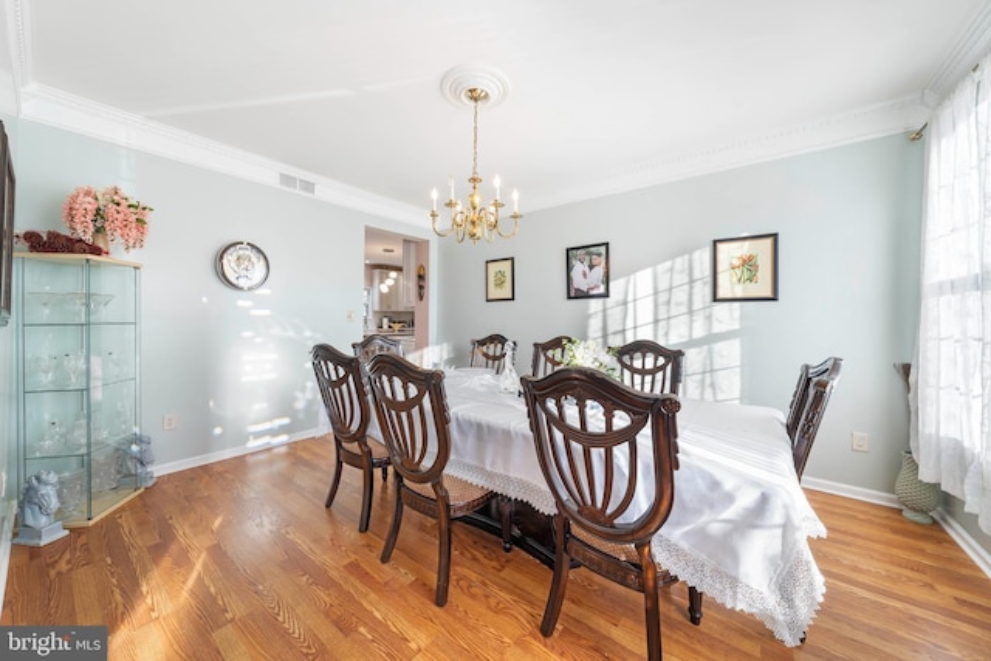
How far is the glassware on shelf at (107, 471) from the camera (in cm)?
250.6
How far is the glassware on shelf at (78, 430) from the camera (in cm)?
236.7
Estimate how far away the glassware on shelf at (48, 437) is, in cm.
238.3
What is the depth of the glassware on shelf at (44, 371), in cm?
234.0
